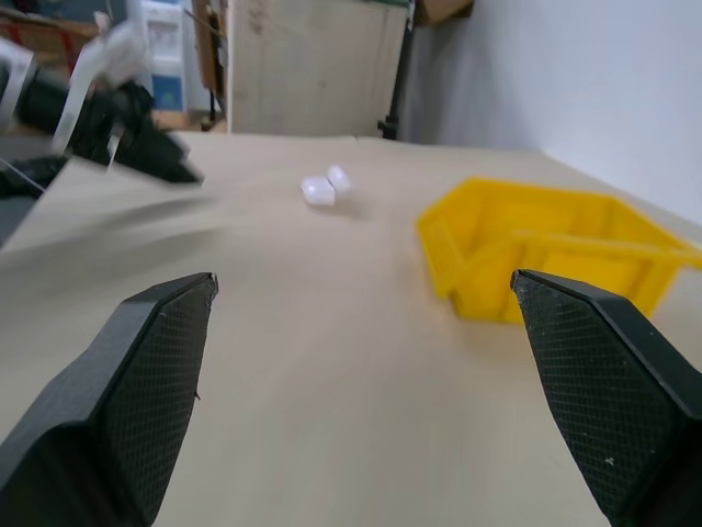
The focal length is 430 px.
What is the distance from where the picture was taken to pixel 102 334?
6.8 centimetres

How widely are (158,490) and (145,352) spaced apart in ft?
0.077

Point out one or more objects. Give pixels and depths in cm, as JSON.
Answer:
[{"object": "case", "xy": [326, 186], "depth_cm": 47.7}, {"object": "bin", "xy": [553, 247], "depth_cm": 29.3}]

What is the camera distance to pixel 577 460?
0.250ft

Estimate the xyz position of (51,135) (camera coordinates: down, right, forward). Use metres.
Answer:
(-0.101, -0.232, 0.336)

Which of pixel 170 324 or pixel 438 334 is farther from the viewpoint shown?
pixel 438 334

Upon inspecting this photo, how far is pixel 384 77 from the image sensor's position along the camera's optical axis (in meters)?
1.014

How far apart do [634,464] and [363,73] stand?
1041mm

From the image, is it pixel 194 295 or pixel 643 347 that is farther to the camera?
pixel 194 295

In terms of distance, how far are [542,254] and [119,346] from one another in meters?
0.290

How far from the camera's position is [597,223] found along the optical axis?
41.4 centimetres

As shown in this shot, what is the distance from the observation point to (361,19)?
3.048ft

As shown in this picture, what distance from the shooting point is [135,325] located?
2.72 inches

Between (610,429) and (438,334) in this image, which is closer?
(610,429)

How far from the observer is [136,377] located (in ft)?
0.208

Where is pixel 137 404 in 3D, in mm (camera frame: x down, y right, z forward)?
(21, -31, 64)

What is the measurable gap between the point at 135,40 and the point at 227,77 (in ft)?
2.126

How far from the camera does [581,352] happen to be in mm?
75
